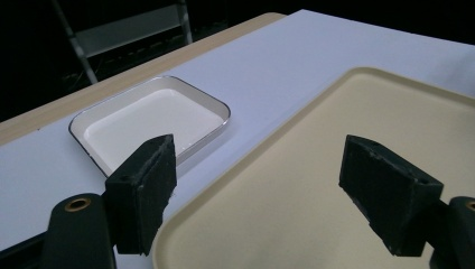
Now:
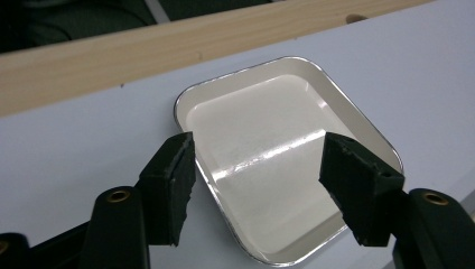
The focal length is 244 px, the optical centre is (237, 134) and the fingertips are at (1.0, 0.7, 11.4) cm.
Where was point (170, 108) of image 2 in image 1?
[67, 130]
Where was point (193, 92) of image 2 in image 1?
[86, 114]
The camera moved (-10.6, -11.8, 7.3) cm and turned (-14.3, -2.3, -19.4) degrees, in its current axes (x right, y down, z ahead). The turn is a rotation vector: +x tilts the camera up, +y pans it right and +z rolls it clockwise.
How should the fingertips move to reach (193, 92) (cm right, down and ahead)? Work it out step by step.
Same point in image 1: (86, 114)
Lens distortion: small
Without the rotation = (86, 114) rotated by (14.3, 2.3, 19.4) degrees = (114, 1)
Parallax in y = 1 - 92 = -91 px
Pixels from centre = 1 - 134 = -133 px
Depth = (focal length × move down - pixels from centre × move ahead) / parallax = (244 × (-11.8) - (-133) × 7.3) / (-91) = (-2879.2 - (-970.9)) / (-91) = -1908.3 / (-91) = 21.0 cm
Right of the camera = (x - centre x) × depth / focal length = (193 - 237) × 21.0 / 244 = -3.8 cm
Down from the camera = (y - centre y) × depth / focal length = (92 - 134) × 21.0 / 244 = -3.6 cm
Offset = (right, down, depth) - fingertips = (-3.8, -3.6, 21.0) - (1.0, 0.7, 11.4) = (-4.8, -4.3, 9.6) cm
Between the fingers? no
